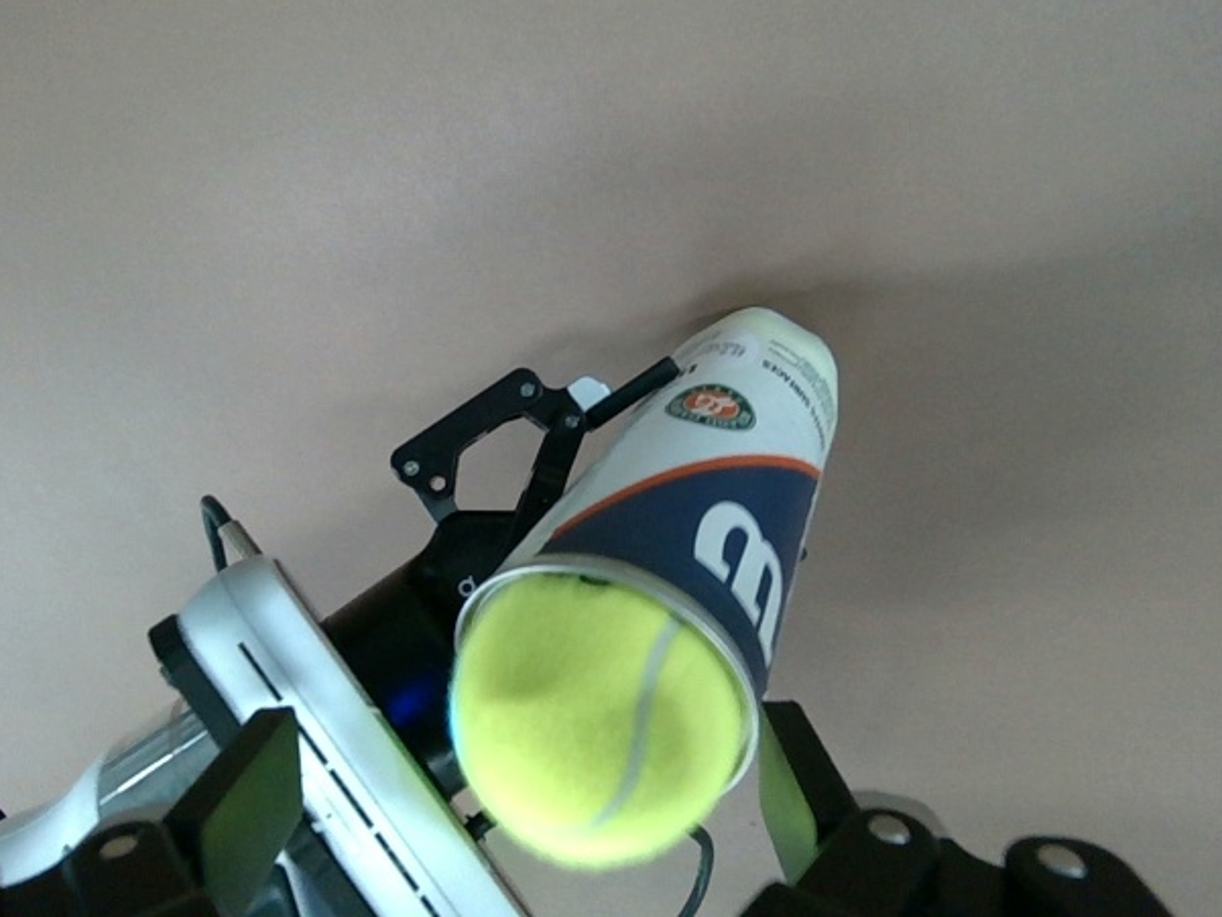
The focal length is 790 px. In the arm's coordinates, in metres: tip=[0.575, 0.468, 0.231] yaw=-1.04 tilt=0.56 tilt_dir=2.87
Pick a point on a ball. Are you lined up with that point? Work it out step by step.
Ball: at (598, 722)
Where the gripper would land: (539, 704)
Error right in the image: about 0.012 m
Error up in the image: about -0.003 m
Image right, in the arm's axes = (cos(yaw), sin(yaw)) = (cos(-1.04), sin(-1.04)) = (0.506, -0.862)
Image up, in the arm's axes = (-sin(yaw), cos(yaw)) = (0.862, 0.506)
Move = error right * image right + error up * image up = 0.012 * (0.506, -0.862) + (-0.003) * (0.862, 0.506) = (0.003, -0.012) m
Target = tip + move = (0.575, 0.468) + (0.003, -0.012) = (0.578, 0.456) m
Length of the move = sqrt(0.003^2 + (-0.012)^2) = 0.012 m
Lined up (within 0.02 m)? 0.012 < 0.02, so yes
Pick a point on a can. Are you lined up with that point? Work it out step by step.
Can: at (710, 521)
Where the gripper would land: (539, 704)
Error right in the image: about 0.020 m
Error up in the image: about 0.017 m
Image right, in the arm's axes = (cos(yaw), sin(yaw)) = (cos(-1.04), sin(-1.04)) = (0.506, -0.862)
Image up, in the arm's axes = (-sin(yaw), cos(yaw)) = (0.862, 0.506)
Move = error right * image right + error up * image up = 0.020 * (0.506, -0.862) + 0.017 * (0.862, 0.506) = (0.025, -0.009) m
Target = tip + move = (0.575, 0.468) + (0.025, -0.009) = (0.600, 0.459) m
Length of the move = sqrt(0.025^2 + (-0.009)^2) = 0.027 m
Lined up (within 0.02 m)? 0.027 >= 0.02, so no
